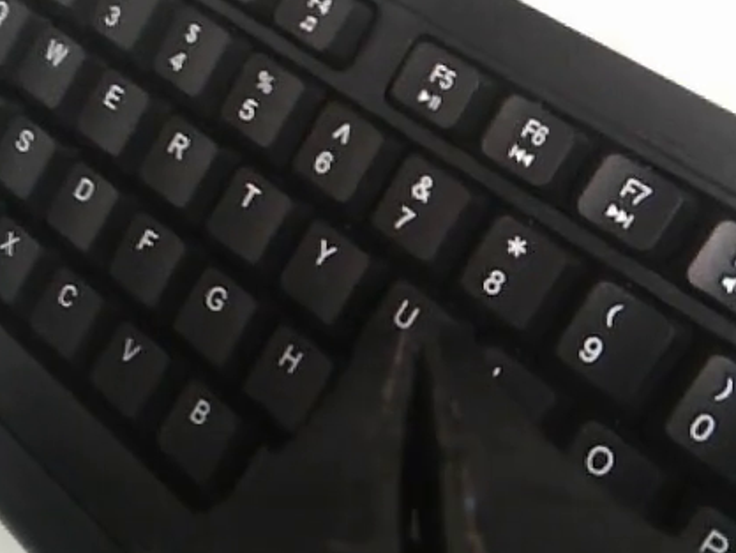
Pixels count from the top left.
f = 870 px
Find the depth of the spot at pixel (375, 280).
a: 24.2 cm b: 15.2 cm
Answer: b: 15.2 cm
Estimate the camera's range to the spot at pixel (496, 456).
a: 17.5 cm b: 80.2 cm c: 8.2 cm d: 37.5 cm
Answer: c: 8.2 cm
Depth of the spot at pixel (297, 380) minus depth of the spot at pixel (680, 516)?
a: 2.7 cm b: 1.5 cm
Answer: a: 2.7 cm
I'm checking: the spot at pixel (71, 232) further than 9 cm from the camera?
a: Yes b: No
Answer: a: Yes
What is the distance between the camera and the spot at pixel (380, 317)?
a: 28.8 cm b: 15.1 cm
Answer: b: 15.1 cm
So is the spot at pixel (251, 373) further from the camera than 39 cm, would you say?
a: Yes b: No
Answer: b: No
